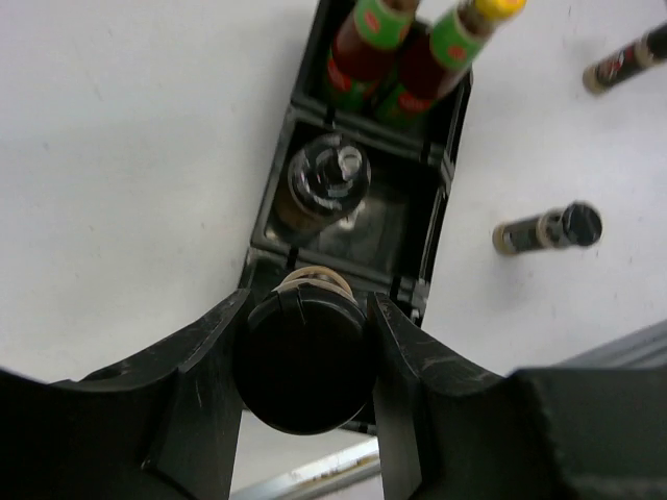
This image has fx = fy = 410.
<question>Where in the image can you see a black-capped bottle? (Use none if it's out of view.)</question>
<answer>x=302, y=358</answer>
